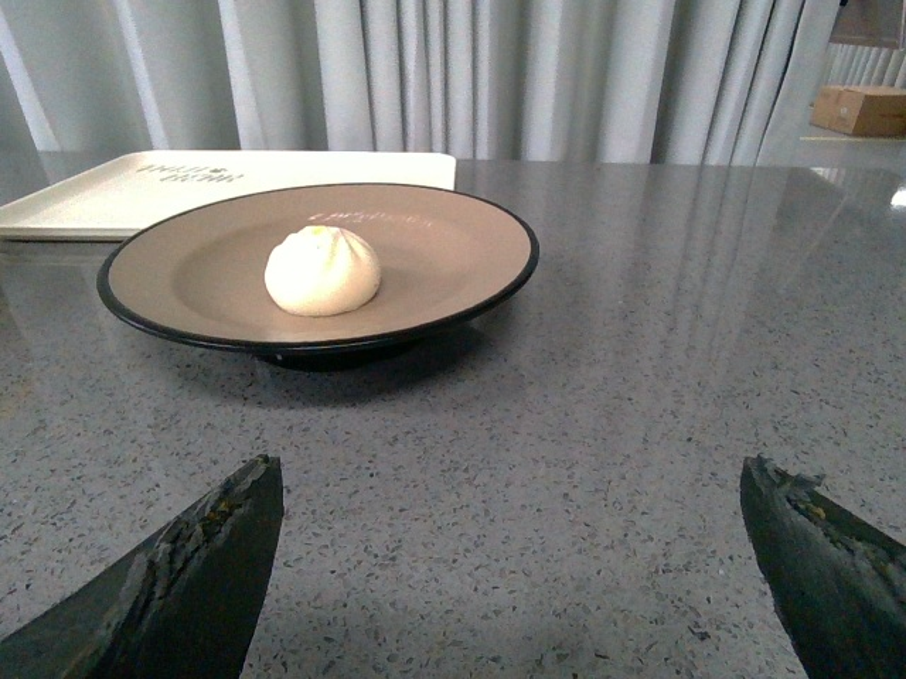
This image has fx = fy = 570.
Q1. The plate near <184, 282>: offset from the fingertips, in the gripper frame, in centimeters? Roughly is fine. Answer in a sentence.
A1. Go 15 cm left, 5 cm down and 20 cm forward.

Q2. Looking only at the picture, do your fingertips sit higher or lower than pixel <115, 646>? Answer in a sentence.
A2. The fingertips are higher in the picture.

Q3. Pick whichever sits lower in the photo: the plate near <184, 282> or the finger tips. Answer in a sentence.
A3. In the photo, the finger tips appear lower than the plate near <184, 282>.

